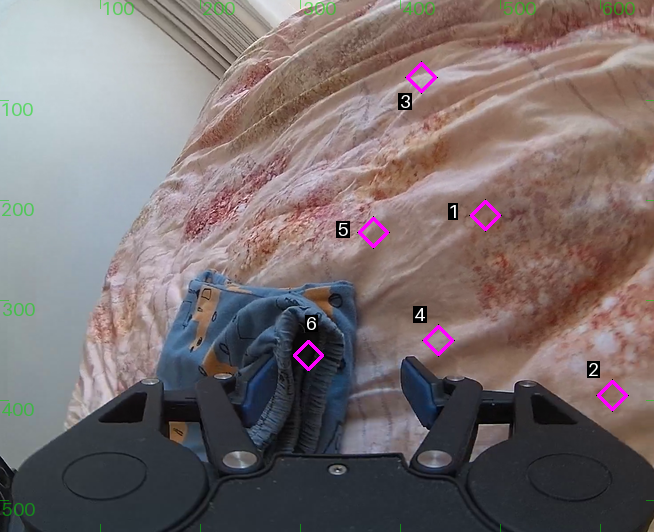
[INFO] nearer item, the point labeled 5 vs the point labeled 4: the point labeled 4
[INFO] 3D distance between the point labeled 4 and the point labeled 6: 7 cm
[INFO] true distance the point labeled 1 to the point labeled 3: 21 cm
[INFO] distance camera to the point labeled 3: 29 cm
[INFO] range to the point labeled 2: 9 cm
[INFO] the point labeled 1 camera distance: 16 cm
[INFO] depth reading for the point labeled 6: 16 cm
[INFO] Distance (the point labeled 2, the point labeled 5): 17 cm
